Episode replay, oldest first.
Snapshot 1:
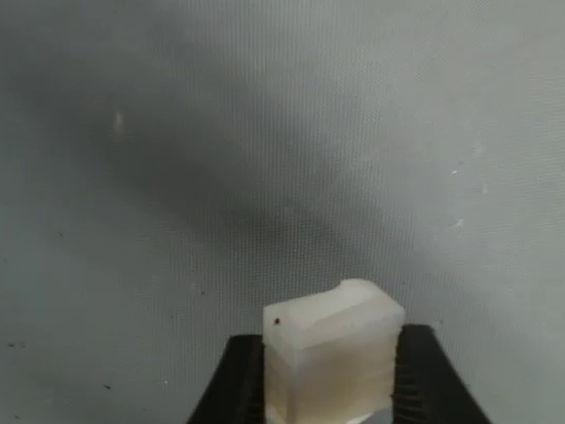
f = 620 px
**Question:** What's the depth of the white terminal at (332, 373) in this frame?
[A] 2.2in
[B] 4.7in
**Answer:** B

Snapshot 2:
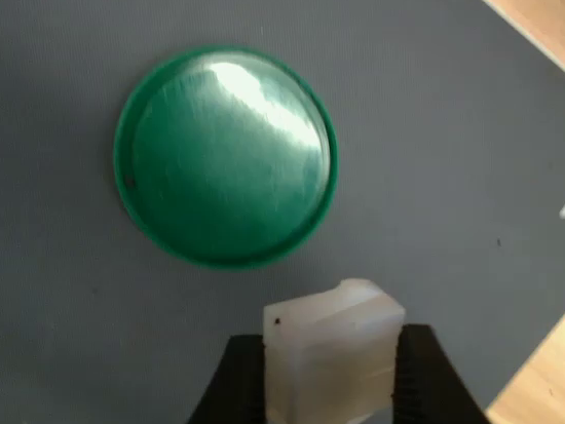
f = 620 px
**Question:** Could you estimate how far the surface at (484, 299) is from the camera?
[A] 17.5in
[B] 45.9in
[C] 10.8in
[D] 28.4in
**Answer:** C

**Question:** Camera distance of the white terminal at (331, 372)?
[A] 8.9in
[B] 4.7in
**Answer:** B

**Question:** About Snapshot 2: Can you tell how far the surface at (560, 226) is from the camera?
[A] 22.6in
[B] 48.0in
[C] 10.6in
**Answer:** C

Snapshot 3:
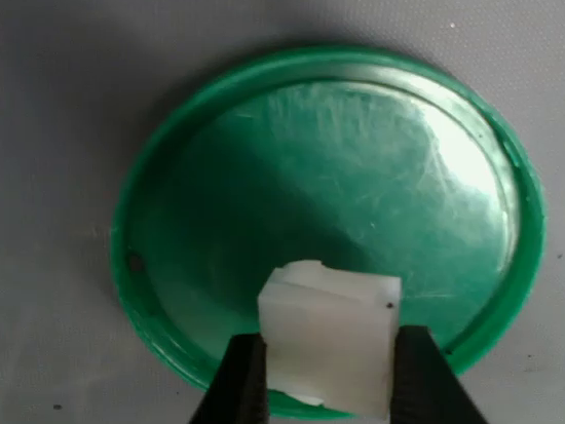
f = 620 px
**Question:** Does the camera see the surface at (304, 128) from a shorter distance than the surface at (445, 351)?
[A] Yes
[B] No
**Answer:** A

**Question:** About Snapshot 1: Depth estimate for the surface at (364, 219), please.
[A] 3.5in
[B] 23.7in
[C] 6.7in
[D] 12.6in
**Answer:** C

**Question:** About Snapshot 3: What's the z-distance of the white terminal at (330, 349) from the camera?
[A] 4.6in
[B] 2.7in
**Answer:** A

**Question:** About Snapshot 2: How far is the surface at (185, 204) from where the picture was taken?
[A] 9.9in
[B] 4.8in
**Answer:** A

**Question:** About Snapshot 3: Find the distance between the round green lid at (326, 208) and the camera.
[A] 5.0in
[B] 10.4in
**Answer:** A

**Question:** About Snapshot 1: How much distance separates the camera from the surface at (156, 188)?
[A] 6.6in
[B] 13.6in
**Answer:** A

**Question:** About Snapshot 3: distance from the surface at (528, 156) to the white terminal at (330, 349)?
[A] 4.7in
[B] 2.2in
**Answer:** B

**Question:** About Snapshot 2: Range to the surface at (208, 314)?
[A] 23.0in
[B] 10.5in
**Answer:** B

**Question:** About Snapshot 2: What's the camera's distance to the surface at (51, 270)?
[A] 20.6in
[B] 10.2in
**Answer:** B

